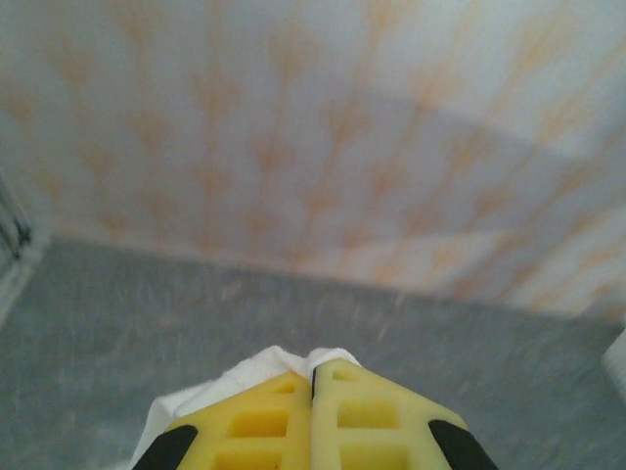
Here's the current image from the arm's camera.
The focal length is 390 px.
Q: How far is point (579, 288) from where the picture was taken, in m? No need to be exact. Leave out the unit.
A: 0.63
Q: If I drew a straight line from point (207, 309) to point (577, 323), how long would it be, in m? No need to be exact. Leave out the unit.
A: 0.64
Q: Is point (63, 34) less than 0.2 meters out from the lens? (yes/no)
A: No.
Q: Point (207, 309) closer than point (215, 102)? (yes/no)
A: No.
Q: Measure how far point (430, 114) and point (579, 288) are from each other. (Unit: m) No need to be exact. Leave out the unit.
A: 0.45
